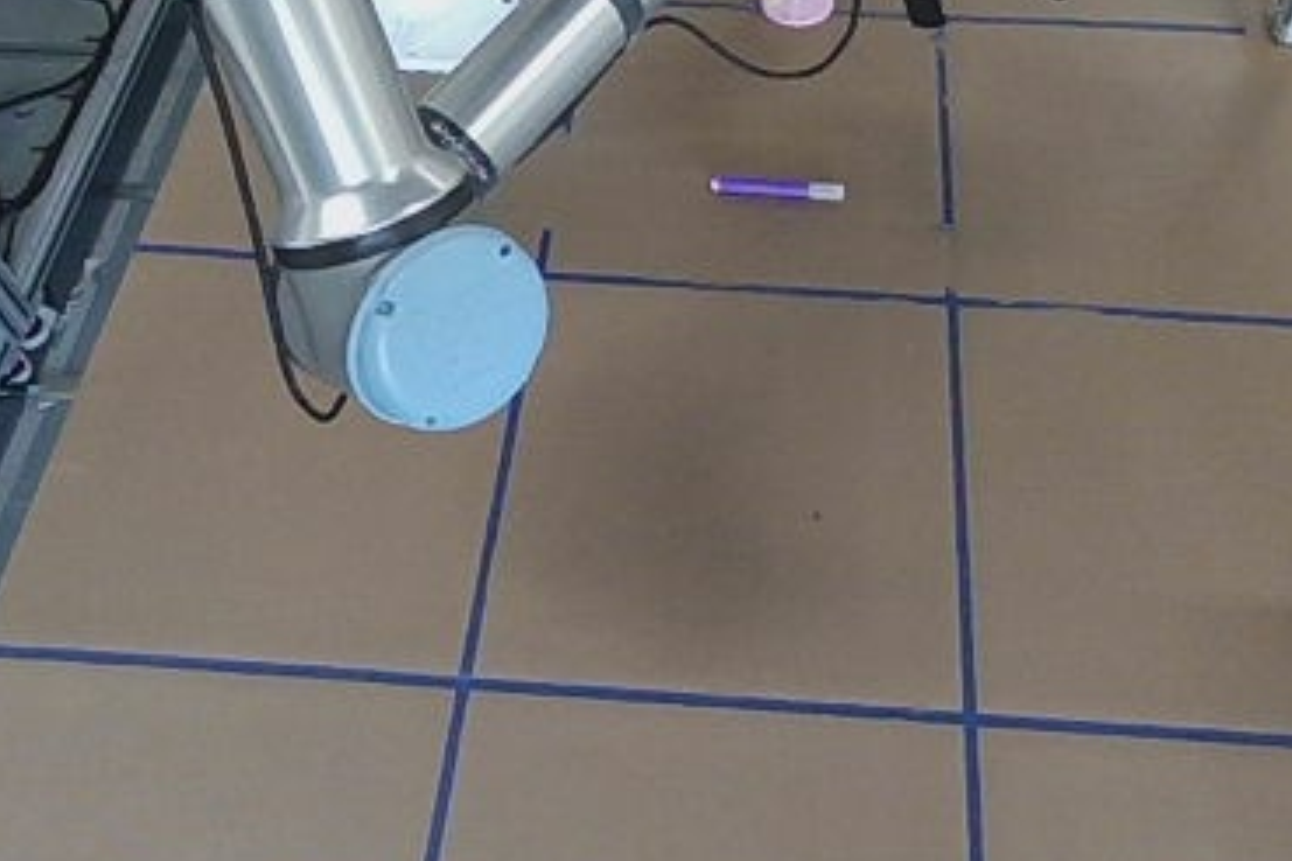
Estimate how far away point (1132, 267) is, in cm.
126.5
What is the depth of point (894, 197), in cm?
131.3
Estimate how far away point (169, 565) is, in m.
1.084
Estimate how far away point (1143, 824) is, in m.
0.962
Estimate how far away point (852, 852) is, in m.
0.951
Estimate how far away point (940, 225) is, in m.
1.294
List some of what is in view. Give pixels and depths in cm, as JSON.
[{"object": "purple highlighter pen", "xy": [747, 187], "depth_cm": 131.4}]
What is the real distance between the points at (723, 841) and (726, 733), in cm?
8.0
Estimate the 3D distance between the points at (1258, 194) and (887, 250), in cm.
38.8
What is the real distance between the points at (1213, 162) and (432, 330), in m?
0.954
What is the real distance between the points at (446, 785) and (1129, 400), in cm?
67.5
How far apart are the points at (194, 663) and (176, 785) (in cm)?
9.6
